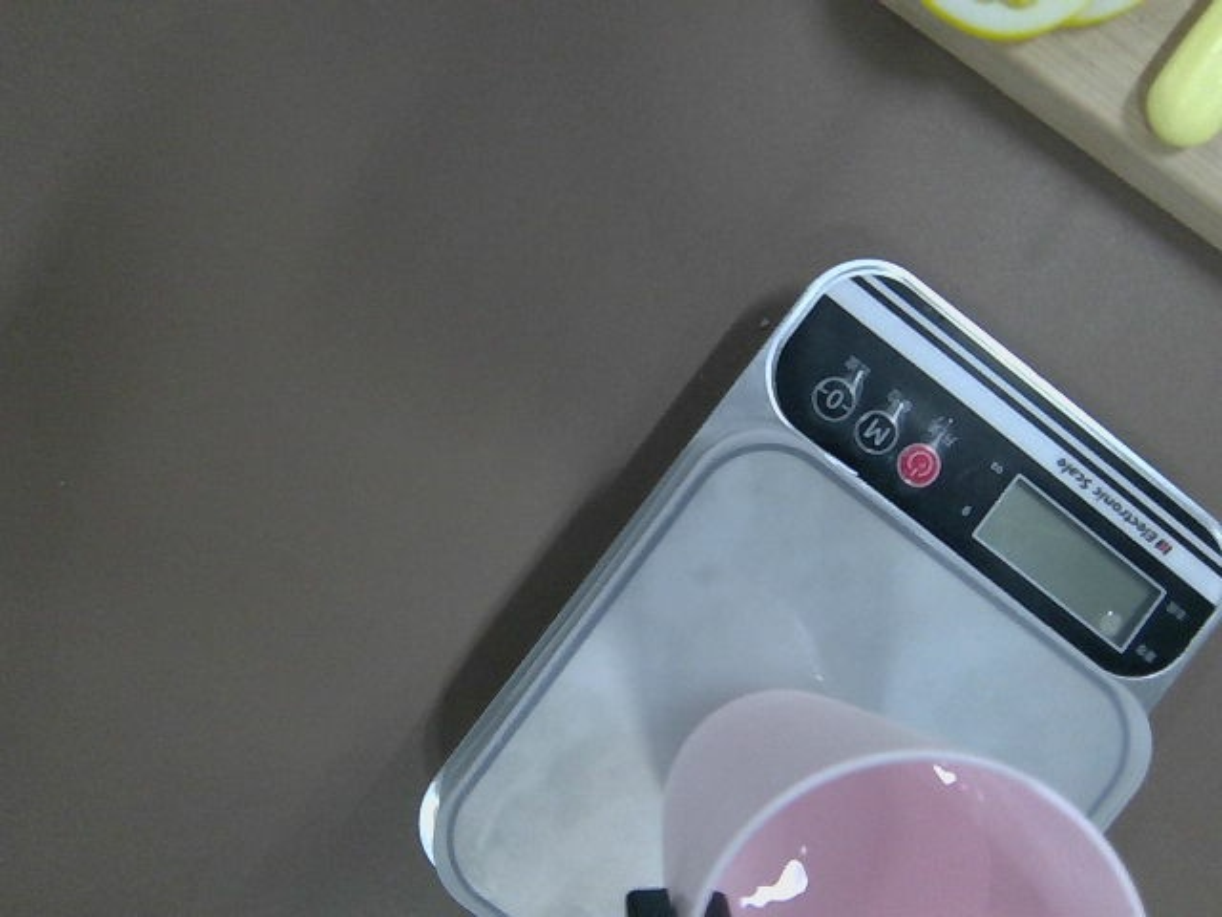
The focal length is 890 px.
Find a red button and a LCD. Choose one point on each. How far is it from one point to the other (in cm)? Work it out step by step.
Red button: pixel (923, 467), depth ≈ 23.8 cm
LCD: pixel (1068, 560), depth ≈ 24.2 cm
Difference in the image plane ≈ 4.8 cm
Depth difference = 24.2 − 23.8 = 0.4 cm
Distance = √(difference in the image plane² + depth difference²) = √(4.8² + 0.4²) = 4.8 cm
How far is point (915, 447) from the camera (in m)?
0.24
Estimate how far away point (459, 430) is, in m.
0.25
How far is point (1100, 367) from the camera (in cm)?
26.1
